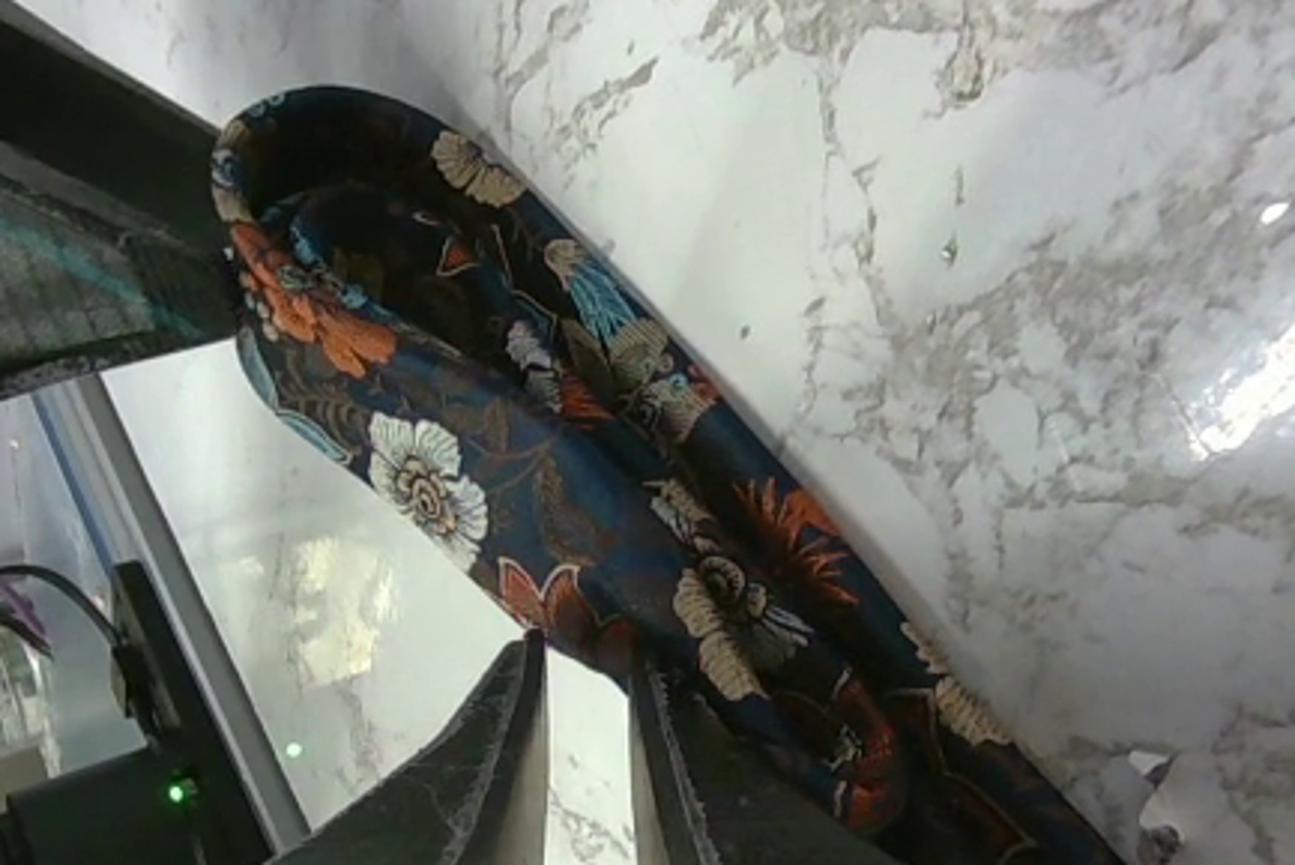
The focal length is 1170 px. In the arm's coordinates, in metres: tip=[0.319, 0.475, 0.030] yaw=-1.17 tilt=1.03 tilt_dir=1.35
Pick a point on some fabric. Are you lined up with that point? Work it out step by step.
Fabric: pixel (435, 336)
Going straight down, the gripper lands at: (589, 668)
Gap right in the image ≈ -0.043 m
Gap up in the image ≈ 0.035 m
Image right, in the arm's axes = (cos(yaw), sin(yaw)) = (cos(-1.17), sin(-1.17)) = (0.390, -0.921)
Image up, in the arm's axes = (-sin(yaw), cos(yaw)) = (0.921, 0.390)
Move = gap right × image right + gap up × image up = -0.043 × (0.390, -0.921) + 0.035 × (0.921, 0.390) = (0.015, 0.053) m
Goal = tip + move = (0.319, 0.475) + (0.015, 0.053) = (0.334, 0.528) m
Distance to move = √(0.015² + 0.053²) = 0.055 m
Lined up (within 0.02 m)? 0.055 ≥ 0.02, so no
